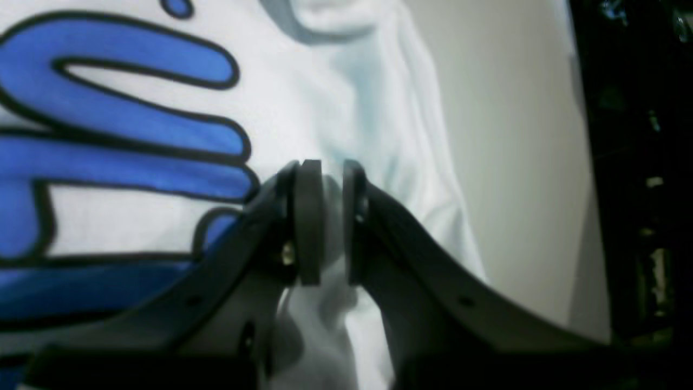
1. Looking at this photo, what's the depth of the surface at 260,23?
Approx. 13.3 cm
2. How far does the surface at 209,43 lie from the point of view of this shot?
Approx. 12.0 cm
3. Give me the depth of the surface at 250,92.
Approx. 12.8 cm
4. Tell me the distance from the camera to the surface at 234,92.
Approx. 12.4 cm
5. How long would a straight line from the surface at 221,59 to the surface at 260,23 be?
Approx. 2.7 cm
